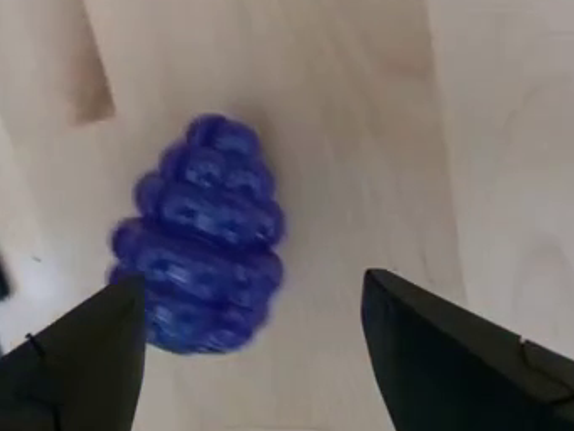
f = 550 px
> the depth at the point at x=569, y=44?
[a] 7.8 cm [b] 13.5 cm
[b]
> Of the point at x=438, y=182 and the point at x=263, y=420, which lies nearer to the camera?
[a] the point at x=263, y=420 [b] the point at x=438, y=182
[b]
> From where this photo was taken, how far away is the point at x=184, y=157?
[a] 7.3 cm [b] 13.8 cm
[b]
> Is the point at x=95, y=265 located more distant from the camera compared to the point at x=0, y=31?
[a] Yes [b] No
[a]
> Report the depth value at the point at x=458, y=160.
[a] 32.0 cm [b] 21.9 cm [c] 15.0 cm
[c]
